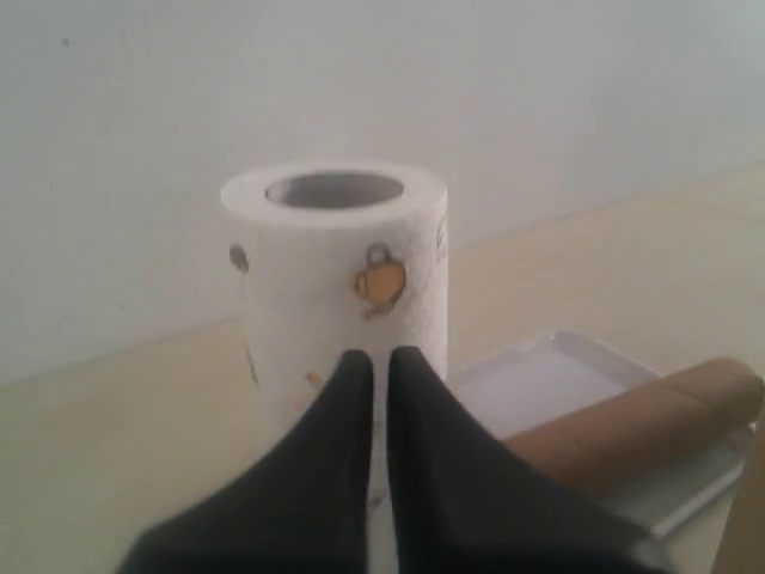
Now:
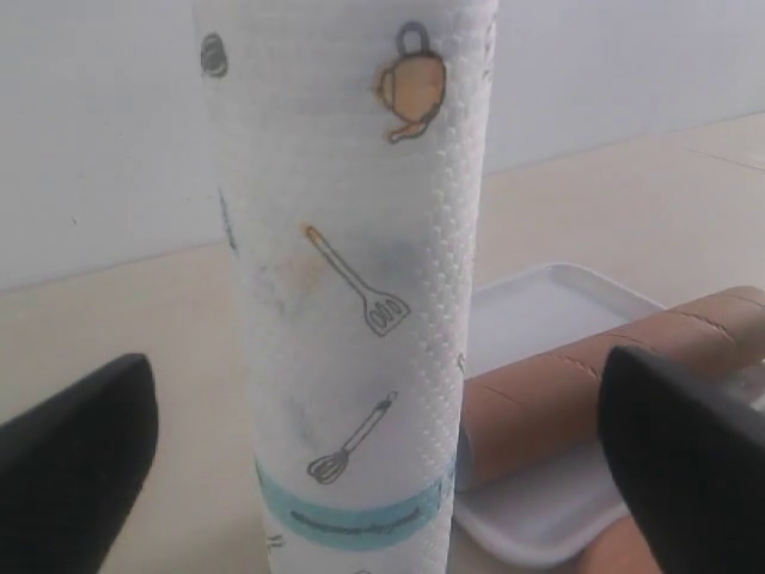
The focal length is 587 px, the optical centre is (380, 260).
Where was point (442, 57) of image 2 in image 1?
[401, 262]
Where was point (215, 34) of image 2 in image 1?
[240, 245]
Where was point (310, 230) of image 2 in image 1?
[310, 375]
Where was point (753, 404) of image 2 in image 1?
[735, 473]
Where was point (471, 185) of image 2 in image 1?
[434, 336]
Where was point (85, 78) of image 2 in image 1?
[137, 182]
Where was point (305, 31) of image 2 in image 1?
[301, 252]
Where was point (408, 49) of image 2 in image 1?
[374, 259]
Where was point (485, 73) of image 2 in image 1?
[439, 258]
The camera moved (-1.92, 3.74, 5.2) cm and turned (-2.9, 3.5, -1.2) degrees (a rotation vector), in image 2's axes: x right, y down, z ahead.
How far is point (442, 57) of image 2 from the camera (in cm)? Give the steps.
Match in image 1: (401, 262)
Lens distortion: small
Without the rotation = (401, 262) rotated by (2.9, -3.5, 1.2) degrees = (365, 232)
Disparity in y = 232 - 57 = 175 px
Pixels from centre = 232 - 260 = -28 px
Depth = (focal length * move down - pixels from centre * move ahead) / disparity = (587 * 3.74 - (-28) * 5.2) / 175 = (2195.38 - (-145.6)) / 175 = 2340.98 / 175 = 13.4 cm
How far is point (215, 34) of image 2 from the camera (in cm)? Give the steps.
Match in image 1: (240, 245)
Lens distortion: small
Without the rotation = (240, 245) rotated by (2.9, -3.5, 1.2) degrees = (202, 211)
Disparity in y = 211 - 34 = 177 px
Pixels from centre = 211 - 260 = -49 px
Depth = (focal length * move down - pixels from centre * move ahead) / disparity = (587 * 3.74 - (-49) * 5.2) / 177 = (2195.38 - (-254.8)) / 177 = 2450.18 / 177 = 13.8 cm
